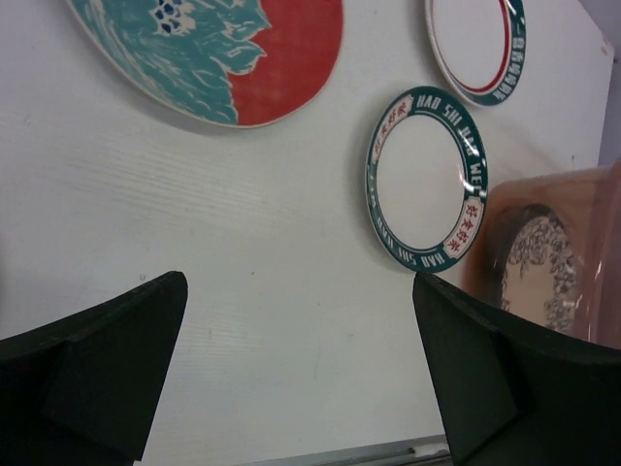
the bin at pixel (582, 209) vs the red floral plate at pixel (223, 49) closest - the red floral plate
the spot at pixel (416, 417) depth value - 436 millimetres
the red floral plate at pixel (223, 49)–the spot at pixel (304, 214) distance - 145 millimetres
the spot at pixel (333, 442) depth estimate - 369 millimetres
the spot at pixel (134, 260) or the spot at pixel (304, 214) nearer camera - the spot at pixel (134, 260)
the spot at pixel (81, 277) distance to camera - 244 millimetres
